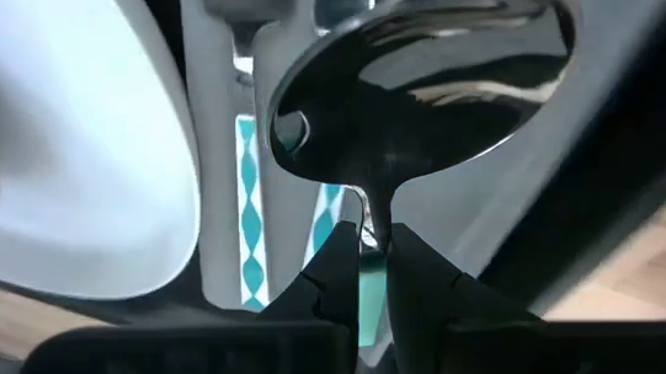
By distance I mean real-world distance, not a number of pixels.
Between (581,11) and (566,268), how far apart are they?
0.101 meters

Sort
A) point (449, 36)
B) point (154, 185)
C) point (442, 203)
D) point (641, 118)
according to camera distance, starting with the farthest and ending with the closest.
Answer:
point (154, 185), point (442, 203), point (641, 118), point (449, 36)

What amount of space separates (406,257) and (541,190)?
82mm

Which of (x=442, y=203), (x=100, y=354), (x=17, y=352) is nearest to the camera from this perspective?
(x=100, y=354)

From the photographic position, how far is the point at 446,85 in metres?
0.094

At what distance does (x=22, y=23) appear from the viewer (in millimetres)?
141

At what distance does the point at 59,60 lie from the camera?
14.8 cm

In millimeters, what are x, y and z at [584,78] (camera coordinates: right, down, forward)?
(71, -31, 110)

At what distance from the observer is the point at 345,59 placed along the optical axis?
3.62 inches

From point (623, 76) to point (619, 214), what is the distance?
0.052m

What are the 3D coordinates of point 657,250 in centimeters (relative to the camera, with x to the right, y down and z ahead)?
(12.5, 2.4, 15.1)

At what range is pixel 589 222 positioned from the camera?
140 mm

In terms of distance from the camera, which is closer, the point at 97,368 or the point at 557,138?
the point at 97,368

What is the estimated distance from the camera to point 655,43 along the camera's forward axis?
0.326ft

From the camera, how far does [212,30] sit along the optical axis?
0.125 meters

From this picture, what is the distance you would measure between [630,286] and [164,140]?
0.672 feet

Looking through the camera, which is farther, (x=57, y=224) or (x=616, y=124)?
(x=57, y=224)

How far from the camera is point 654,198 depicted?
0.417 feet

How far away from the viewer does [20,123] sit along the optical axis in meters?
0.181

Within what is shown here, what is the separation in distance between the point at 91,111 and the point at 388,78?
0.131m

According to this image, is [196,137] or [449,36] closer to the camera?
[449,36]

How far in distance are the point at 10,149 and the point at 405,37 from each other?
0.676 feet

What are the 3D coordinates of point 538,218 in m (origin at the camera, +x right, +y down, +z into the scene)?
(0.076, 0.012, 0.146)
